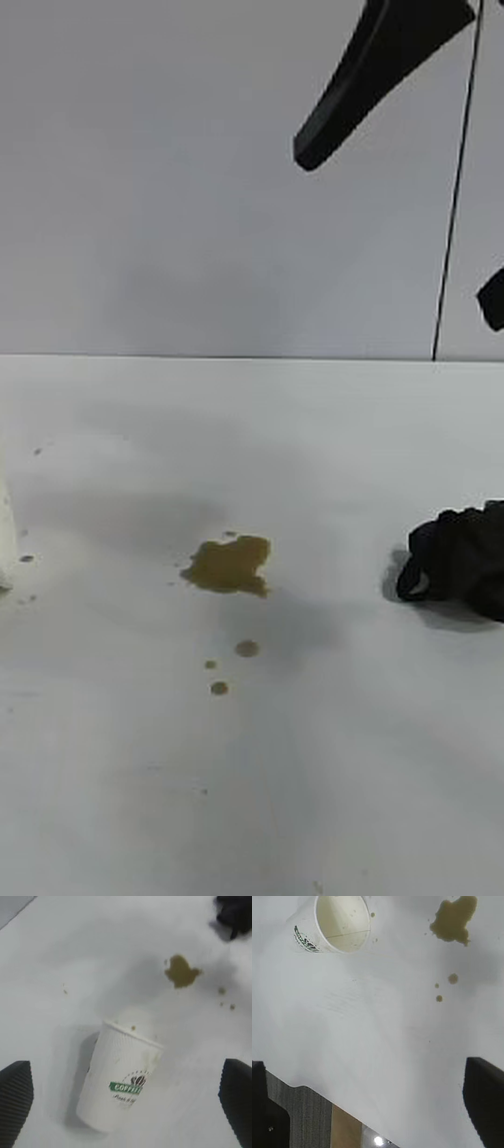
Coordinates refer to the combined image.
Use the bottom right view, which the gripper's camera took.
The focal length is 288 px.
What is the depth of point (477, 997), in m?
0.300
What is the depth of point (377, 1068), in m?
0.394
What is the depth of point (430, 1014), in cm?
33.6
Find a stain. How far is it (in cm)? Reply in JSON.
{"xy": [453, 920], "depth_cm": 30.6}
